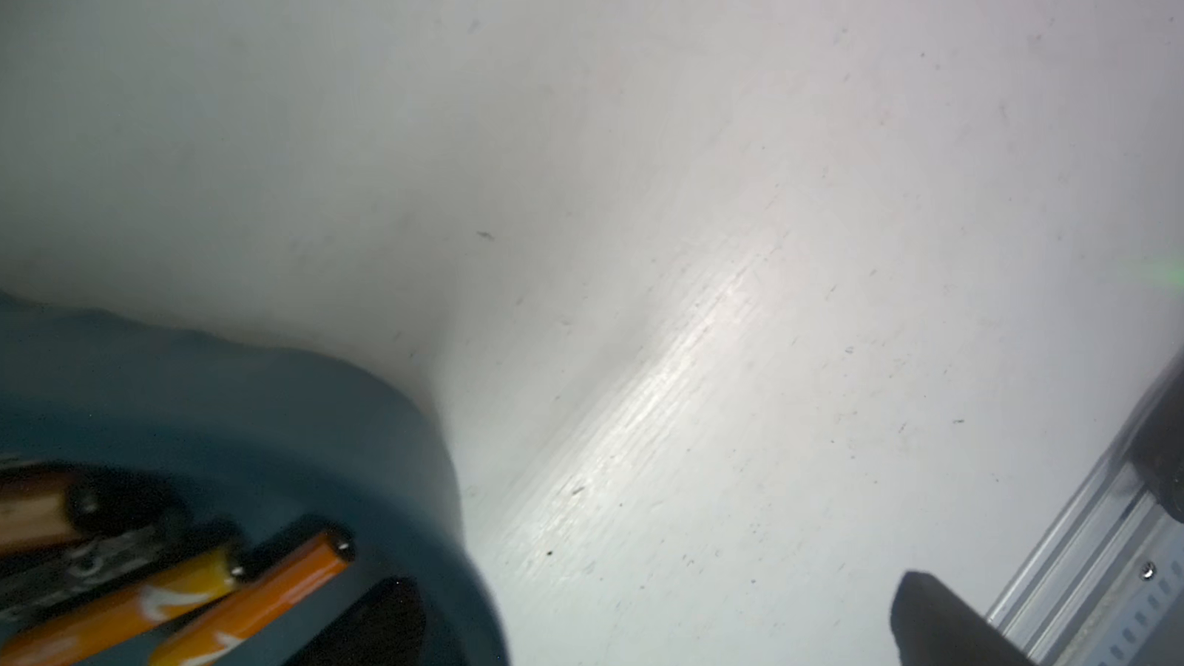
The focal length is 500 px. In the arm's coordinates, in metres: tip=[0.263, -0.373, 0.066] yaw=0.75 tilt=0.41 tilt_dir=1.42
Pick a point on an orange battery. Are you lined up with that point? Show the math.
Orange battery: pixel (315, 562)
Where the gripper would land: (602, 461)
Gap right in the image ≈ -0.070 m
Gap up in the image ≈ -0.005 m
Image right, in the arm's axes = (cos(yaw), sin(yaw)) = (cos(0.75), sin(0.75)) = (0.732, 0.682)
Image up, in the arm's axes = (-sin(yaw), cos(yaw)) = (-0.682, 0.732)
Move = gap right × image right + gap up × image up = -0.070 × (0.732, 0.682) + (-0.005) × (-0.682, 0.732) = (-0.048, -0.051) m
Goal = tip + move = (0.263, -0.373) + (-0.048, -0.051) = (0.215, -0.424) m
Length of the move = √((-0.048)² + (-0.051)²) = 0.070 m
Lined up (within 0.02 m)? 0.070 ≥ 0.02, so no
